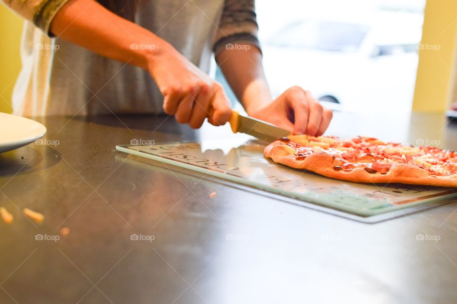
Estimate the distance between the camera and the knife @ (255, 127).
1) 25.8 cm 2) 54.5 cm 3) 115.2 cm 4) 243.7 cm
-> 3) 115.2 cm
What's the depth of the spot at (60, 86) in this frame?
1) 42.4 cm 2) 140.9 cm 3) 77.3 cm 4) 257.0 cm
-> 2) 140.9 cm
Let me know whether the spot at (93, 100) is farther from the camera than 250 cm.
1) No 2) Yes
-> 1) No
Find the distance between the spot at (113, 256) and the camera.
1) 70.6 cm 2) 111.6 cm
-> 1) 70.6 cm
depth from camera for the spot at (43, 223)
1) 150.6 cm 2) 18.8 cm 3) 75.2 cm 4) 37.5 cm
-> 3) 75.2 cm
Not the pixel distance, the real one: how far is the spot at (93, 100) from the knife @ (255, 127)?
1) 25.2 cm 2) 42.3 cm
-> 2) 42.3 cm
